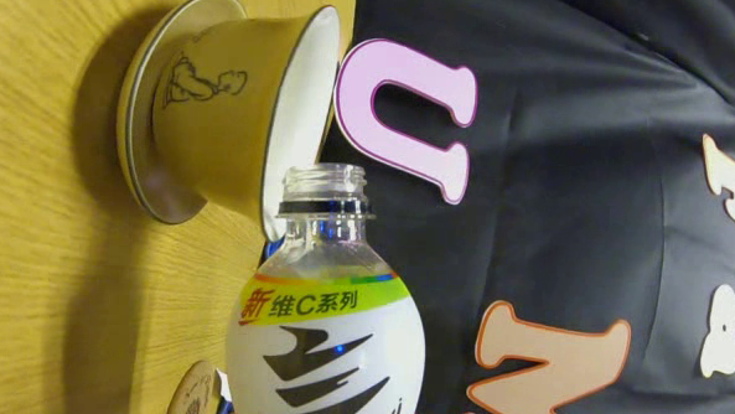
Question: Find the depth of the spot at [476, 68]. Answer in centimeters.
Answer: 70.7 centimeters.

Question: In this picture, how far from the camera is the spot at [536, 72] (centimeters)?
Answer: 69.3 centimeters from the camera.

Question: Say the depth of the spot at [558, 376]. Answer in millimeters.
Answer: 592 millimeters.

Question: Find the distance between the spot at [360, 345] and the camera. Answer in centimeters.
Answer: About 9.3 centimeters from the camera.

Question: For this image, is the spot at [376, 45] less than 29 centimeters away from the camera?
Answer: No

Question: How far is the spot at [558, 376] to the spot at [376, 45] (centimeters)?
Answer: Around 77.0 centimeters.

